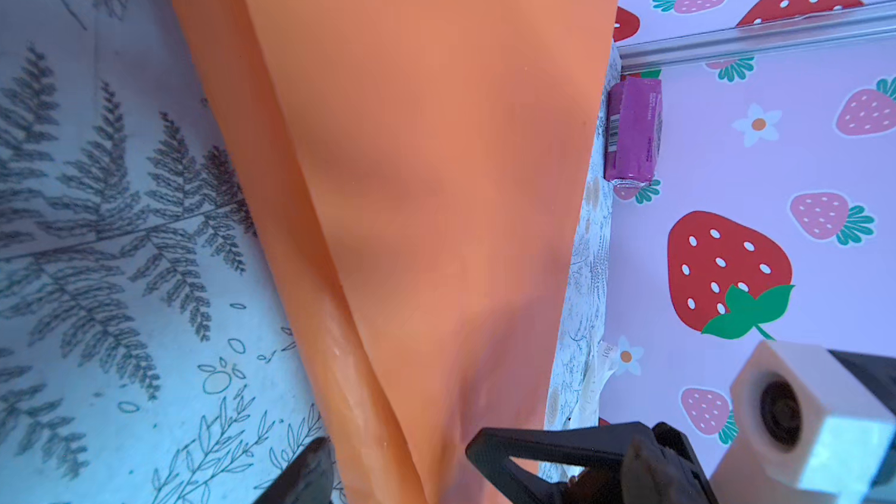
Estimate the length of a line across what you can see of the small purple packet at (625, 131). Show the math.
Real size ≈ 6.9 cm
Edges: (607, 130), (660, 133)
Apparent size = √((660 − 607)² + (133 − 130)²) = 53 px
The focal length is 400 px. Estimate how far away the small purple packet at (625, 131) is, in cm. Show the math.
Depth = focal length × real size / apparent size = 400 × 6.9 / 53 = 52.1 cm
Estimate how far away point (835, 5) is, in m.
0.549
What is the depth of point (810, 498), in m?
0.118
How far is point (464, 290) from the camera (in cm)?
16.5
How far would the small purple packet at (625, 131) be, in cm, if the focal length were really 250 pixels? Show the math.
Depth = focal length × real size / apparent size = 250 × 6.9 / 53 = 32.5 cm
